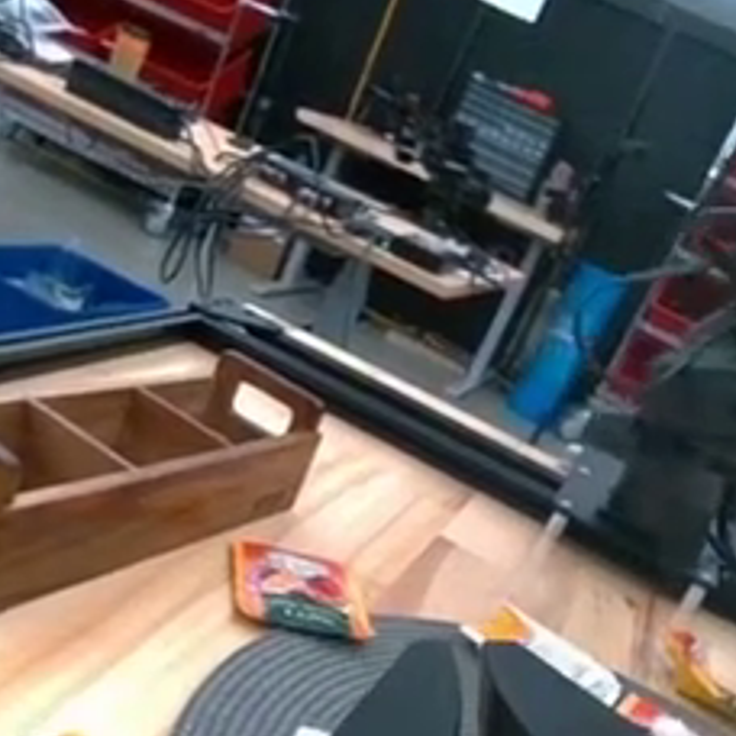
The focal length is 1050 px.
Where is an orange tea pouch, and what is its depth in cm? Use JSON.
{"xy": [292, 589], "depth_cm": 49.9}
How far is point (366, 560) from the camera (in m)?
0.579
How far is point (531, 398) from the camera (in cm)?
466.5
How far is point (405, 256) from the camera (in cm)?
207.7
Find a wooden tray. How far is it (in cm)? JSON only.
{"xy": [114, 501], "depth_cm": 43.2}
